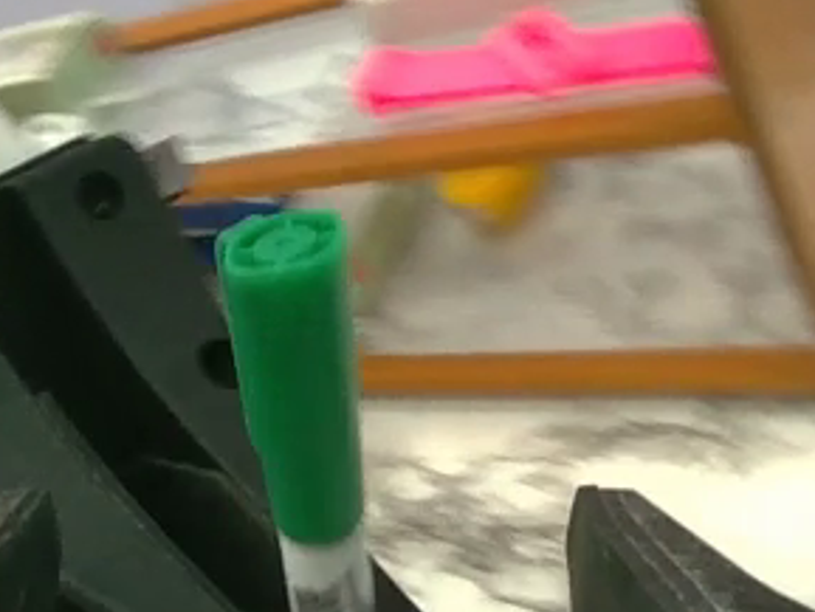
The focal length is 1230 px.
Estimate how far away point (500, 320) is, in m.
0.616
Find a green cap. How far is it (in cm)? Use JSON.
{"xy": [277, 255], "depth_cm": 11.3}
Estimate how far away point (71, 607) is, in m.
0.164
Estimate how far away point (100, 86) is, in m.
0.629
